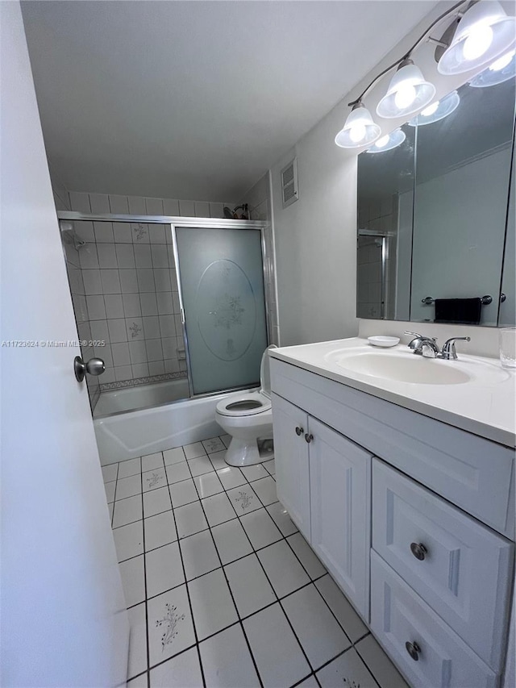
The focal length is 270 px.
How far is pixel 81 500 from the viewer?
616mm

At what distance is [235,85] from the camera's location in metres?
1.29

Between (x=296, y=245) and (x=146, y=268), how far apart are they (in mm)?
1564

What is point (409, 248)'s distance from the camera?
1166 millimetres

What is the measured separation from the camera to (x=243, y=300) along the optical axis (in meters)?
2.34

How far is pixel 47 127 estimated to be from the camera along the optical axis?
4.88 feet

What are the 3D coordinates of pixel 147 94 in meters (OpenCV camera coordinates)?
(-0.54, -1.21, 1.32)

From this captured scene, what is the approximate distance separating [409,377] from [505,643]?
710mm

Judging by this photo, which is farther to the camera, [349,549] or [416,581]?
[349,549]

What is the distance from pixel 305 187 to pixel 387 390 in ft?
5.17

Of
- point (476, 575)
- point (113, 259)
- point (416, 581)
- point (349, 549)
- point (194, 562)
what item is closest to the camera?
point (476, 575)

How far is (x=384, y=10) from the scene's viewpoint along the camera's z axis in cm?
98

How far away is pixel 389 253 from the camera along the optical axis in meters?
1.26

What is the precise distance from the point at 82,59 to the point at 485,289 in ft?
5.92

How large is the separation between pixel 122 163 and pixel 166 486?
223 centimetres

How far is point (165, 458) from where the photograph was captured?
200 centimetres

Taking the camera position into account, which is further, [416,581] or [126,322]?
[126,322]

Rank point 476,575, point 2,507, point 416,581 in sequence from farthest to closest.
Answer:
point 416,581, point 476,575, point 2,507

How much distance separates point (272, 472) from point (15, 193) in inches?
69.1

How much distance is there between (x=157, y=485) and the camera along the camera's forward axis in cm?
170

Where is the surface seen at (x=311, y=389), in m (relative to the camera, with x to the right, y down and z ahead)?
(0.19, 0.17, 0.98)

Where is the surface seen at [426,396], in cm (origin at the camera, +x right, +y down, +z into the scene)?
(38, 12, 61)
